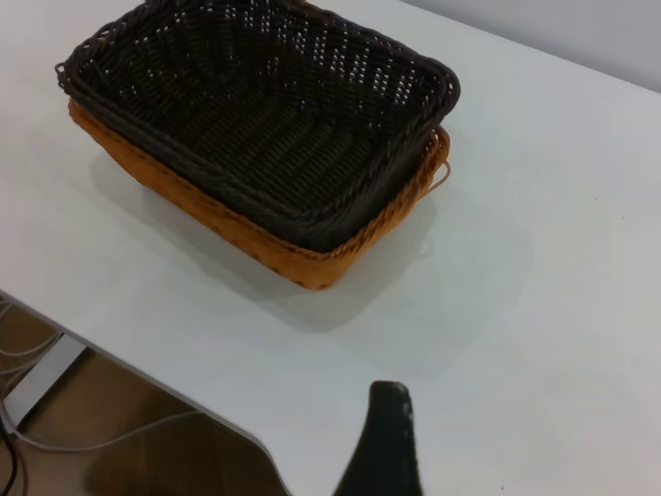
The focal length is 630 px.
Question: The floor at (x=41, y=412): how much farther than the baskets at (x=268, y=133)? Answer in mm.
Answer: 748

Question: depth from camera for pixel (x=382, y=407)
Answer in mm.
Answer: 112

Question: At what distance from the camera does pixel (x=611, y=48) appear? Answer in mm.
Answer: 733

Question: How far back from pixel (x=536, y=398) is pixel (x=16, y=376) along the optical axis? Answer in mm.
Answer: 955

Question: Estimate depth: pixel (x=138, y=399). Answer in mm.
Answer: 1402

